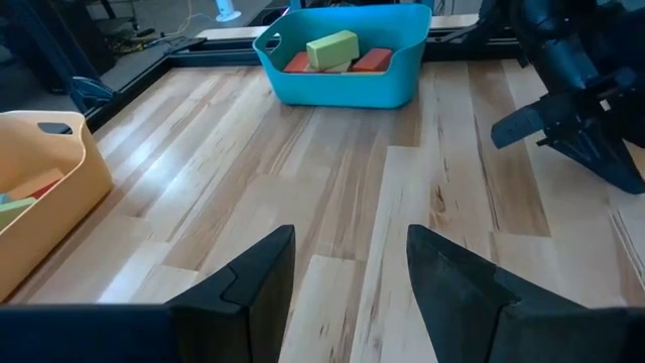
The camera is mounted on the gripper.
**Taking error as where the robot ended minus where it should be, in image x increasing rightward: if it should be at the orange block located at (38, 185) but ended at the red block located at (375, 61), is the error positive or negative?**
positive

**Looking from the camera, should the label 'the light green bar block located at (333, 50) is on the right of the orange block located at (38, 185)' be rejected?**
no

